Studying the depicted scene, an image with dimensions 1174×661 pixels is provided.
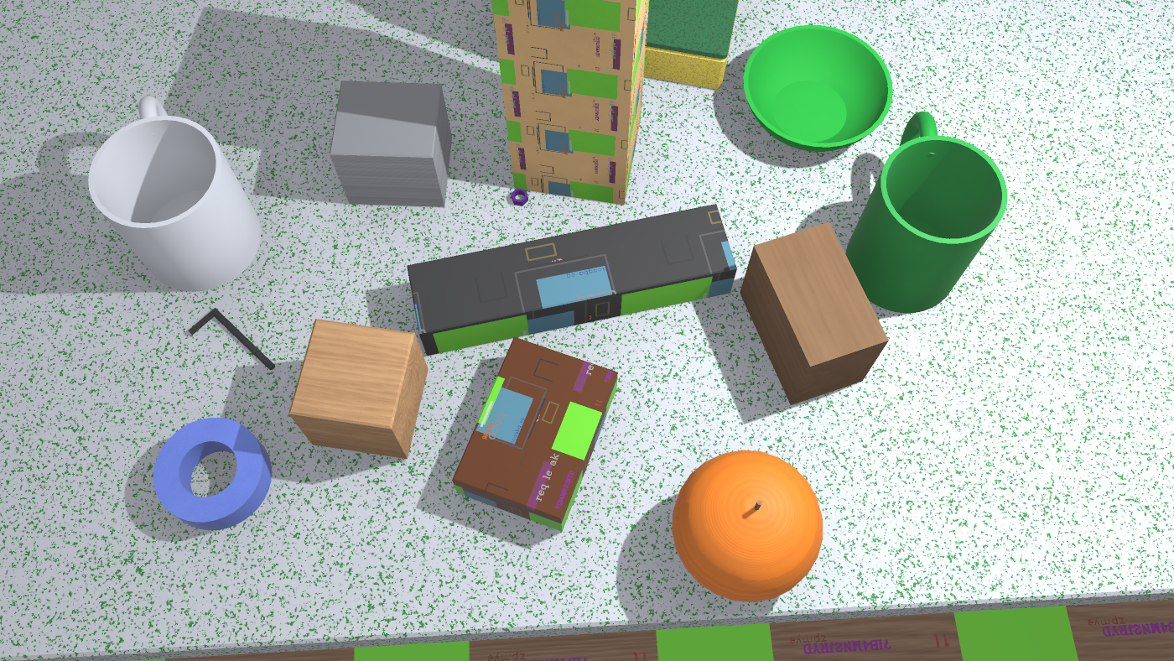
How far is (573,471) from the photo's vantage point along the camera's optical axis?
1.905 ft

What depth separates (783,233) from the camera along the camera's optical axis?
0.672 m

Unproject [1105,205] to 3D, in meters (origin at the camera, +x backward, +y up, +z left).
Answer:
(-0.680, 0.080, -0.331)

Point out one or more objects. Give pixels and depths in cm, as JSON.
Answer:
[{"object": "mug", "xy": [167, 185], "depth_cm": 66.6}, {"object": "box", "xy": [571, 279], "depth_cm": 62.1}]

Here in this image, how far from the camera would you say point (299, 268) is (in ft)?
2.176

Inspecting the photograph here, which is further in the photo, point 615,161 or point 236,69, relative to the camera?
point 236,69

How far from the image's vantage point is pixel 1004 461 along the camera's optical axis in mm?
612

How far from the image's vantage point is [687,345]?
64.2cm

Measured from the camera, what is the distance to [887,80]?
0.680 meters

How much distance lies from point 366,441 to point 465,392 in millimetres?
68

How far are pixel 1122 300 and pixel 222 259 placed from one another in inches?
21.49

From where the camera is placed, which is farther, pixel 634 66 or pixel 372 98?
pixel 372 98

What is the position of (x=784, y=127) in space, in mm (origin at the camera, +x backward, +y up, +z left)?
(-700, 133, -129)

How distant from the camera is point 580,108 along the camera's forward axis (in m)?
0.593

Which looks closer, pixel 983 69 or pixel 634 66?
pixel 634 66

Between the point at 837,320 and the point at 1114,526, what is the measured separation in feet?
0.645

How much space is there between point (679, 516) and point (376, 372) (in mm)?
178

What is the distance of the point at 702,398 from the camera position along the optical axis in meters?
0.628
